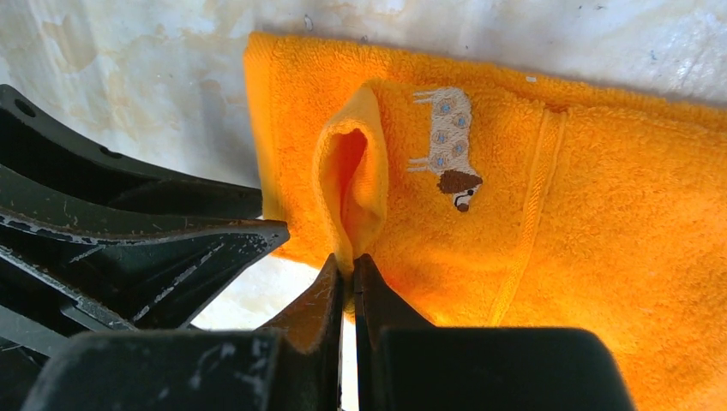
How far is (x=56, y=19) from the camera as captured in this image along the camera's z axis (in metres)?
0.211

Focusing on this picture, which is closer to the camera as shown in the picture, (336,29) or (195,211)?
(336,29)

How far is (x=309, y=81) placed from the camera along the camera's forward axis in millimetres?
154

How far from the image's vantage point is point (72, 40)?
0.703 ft

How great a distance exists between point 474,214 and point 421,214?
22 mm

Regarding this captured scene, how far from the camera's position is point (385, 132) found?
0.478ft

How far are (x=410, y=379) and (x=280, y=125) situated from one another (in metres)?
0.153

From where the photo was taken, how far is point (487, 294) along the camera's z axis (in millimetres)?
168

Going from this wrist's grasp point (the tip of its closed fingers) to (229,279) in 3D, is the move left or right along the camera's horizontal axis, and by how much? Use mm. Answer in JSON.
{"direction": "left", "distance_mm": 63}

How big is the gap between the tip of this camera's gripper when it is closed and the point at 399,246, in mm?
25

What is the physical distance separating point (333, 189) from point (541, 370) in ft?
0.337

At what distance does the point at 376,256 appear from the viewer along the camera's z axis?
0.166 m

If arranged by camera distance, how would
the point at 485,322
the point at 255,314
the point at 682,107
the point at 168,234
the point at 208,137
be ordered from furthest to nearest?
the point at 255,314
the point at 208,137
the point at 485,322
the point at 168,234
the point at 682,107

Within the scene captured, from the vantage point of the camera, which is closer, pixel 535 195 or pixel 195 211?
pixel 535 195

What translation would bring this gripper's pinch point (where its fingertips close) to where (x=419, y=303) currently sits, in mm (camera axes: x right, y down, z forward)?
(31, 26, 31)

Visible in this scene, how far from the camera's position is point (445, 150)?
0.143 metres

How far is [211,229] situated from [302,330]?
0.100 m

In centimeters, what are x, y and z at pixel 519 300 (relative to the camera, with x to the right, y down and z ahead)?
(6.9, 4.1, 16.4)

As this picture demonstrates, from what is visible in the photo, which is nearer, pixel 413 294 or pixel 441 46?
pixel 441 46

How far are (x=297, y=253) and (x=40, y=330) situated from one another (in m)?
0.114

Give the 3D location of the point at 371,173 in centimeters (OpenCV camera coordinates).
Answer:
(0.3, -1.2, 13.0)

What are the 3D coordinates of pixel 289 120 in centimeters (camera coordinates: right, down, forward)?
(-3.4, -3.9, 16.6)

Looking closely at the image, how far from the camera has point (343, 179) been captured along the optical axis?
0.436 feet

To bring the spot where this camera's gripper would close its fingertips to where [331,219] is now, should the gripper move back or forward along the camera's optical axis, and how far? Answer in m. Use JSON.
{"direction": "back", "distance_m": 0.022}

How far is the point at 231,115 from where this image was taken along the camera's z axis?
19.4 centimetres

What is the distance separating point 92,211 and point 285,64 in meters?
0.091

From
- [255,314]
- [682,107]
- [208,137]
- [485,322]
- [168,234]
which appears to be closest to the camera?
[682,107]
